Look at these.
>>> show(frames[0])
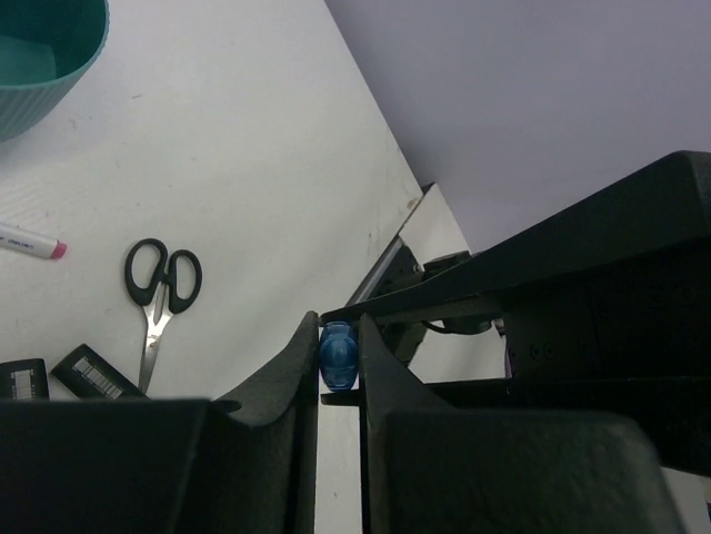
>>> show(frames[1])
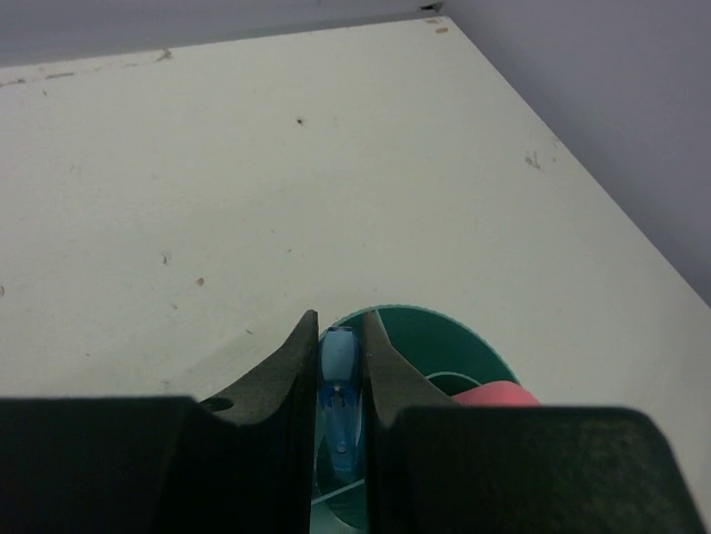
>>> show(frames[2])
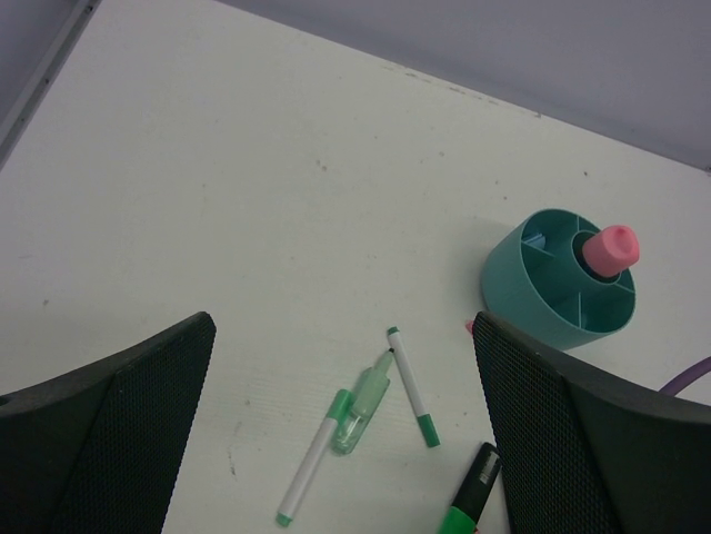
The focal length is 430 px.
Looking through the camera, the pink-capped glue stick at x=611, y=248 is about 401 mm away.
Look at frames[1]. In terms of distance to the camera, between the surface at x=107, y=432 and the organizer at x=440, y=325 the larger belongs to the organizer at x=440, y=325.
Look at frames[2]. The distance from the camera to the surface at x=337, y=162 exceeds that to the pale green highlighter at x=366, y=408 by 133 mm.
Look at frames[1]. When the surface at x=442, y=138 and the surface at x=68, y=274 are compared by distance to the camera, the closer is the surface at x=68, y=274.
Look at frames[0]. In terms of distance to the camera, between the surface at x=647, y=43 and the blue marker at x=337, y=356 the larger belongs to the surface at x=647, y=43.
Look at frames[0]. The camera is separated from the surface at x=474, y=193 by 743 mm.
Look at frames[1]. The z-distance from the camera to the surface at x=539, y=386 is 374 mm.
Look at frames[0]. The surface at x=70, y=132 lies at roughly 299 mm from the camera.
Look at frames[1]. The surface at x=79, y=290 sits 257 mm from the camera.
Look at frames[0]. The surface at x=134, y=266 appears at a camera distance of 312 mm.
